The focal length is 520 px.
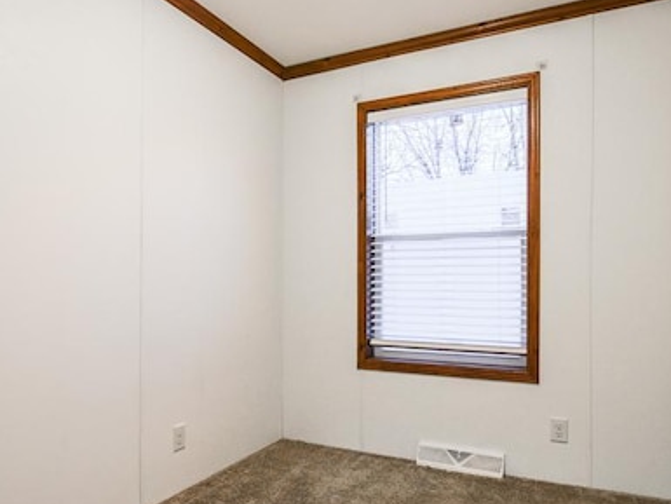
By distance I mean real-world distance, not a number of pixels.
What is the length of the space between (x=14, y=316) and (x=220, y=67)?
1835 millimetres

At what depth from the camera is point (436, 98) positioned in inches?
124

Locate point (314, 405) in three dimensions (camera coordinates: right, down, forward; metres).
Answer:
(-0.15, 1.02, 3.40)

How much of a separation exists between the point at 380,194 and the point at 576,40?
1320 millimetres

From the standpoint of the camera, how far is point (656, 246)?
8.81ft

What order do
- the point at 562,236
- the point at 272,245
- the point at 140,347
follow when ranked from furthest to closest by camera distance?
the point at 272,245, the point at 562,236, the point at 140,347

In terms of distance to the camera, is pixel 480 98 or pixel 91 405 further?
pixel 480 98

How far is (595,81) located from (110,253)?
2.56m

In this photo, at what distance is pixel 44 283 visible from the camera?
6.18ft

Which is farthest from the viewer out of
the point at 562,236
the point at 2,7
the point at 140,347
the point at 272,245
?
the point at 272,245

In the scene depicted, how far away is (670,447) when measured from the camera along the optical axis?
2.64 metres

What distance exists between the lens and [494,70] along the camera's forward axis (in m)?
3.03

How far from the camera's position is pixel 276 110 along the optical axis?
353cm

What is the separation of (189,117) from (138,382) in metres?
1.38

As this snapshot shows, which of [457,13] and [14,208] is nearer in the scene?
[14,208]

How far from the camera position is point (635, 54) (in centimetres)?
274

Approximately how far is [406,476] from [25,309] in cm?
212

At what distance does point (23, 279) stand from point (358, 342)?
79.8 inches

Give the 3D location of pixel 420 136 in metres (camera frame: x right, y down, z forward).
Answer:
(0.51, -0.70, 3.23)

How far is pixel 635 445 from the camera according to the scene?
8.84 ft

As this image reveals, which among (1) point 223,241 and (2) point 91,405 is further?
(1) point 223,241

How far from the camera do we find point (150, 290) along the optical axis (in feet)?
7.87

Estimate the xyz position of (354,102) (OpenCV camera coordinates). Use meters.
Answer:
(0.11, -0.97, 3.37)
